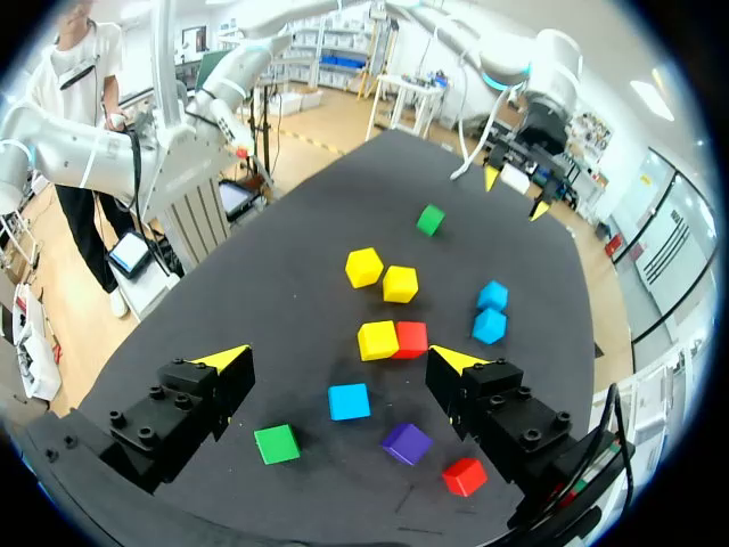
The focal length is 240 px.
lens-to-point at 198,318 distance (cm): 22.3
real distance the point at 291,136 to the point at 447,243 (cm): 240.1
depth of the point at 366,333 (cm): 21.7
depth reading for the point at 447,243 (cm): 35.4
